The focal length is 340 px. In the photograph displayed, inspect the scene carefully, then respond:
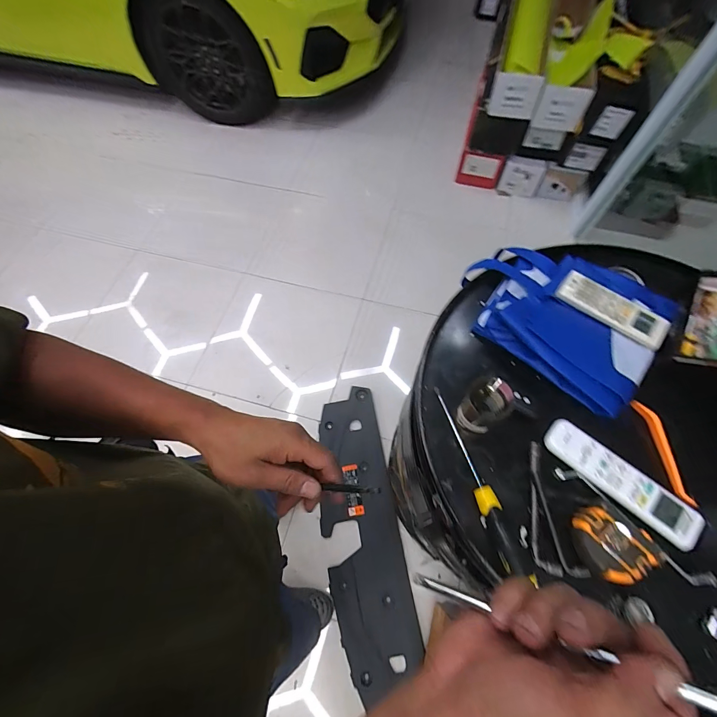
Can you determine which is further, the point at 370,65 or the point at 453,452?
the point at 370,65

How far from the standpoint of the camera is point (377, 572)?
113.4 cm

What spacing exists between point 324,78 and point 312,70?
0.12 m

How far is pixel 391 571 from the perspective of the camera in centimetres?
112.9

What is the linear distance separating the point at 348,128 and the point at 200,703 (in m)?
2.66

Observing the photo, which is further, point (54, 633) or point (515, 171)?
point (515, 171)

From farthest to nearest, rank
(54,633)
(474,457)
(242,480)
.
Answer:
(474,457)
(242,480)
(54,633)

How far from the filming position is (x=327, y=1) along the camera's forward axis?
172.9 centimetres

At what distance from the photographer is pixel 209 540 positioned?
303 millimetres

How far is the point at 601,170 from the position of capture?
5.281 ft

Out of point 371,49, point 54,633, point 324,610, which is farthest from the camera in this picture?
point 371,49

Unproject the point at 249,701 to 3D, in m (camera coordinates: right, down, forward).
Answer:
(-0.090, 0.282, 0.282)

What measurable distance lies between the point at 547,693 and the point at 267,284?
69.23 inches

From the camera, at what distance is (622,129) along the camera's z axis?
142.2 cm

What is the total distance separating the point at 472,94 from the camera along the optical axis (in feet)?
7.06

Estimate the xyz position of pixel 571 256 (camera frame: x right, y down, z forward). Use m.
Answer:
(0.347, -0.167, 0.560)

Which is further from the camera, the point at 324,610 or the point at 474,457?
the point at 324,610

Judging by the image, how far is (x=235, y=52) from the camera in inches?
76.10

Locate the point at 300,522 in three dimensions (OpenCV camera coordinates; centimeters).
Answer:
(-20.4, 57.8, 120.7)

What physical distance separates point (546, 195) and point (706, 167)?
70.5 cm

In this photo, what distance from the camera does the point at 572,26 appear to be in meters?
1.70

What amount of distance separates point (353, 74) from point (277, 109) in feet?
1.65

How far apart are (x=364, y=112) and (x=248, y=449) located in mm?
2558
